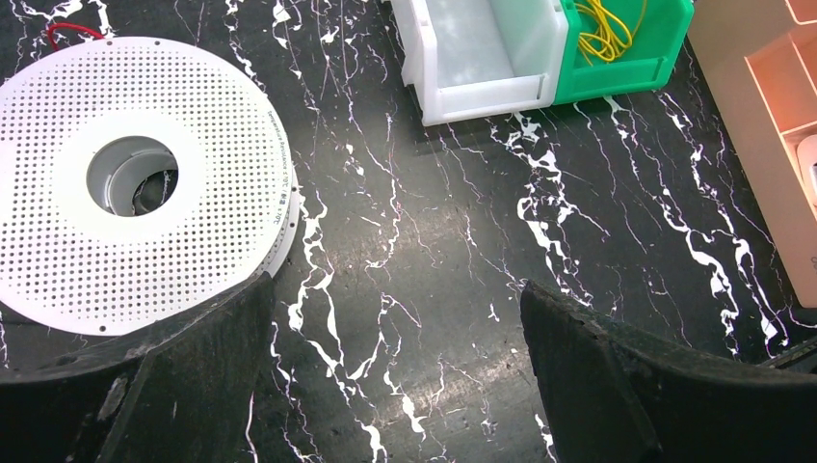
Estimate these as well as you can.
**Is the tool tip left of the white bin @ (484,45)? Yes or no?**
Yes.

**Is the fingertip distance to the white perforated spool @ (103,272) shorter than 50 cm? Yes or no?**
Yes.

**Align with the green bin @ (637,72): left or right? Tell me briefly.**
right

**Still short of the white bin @ (484,45) after the jaws advance 20 cm straight ahead? Yes or no?**
Yes.

**Along the approach vector, what's the offset from the TCP to the green bin @ (637,72)? Answer in cm. No need to be exact. Tell me briefly.**
That'd be 27 cm.

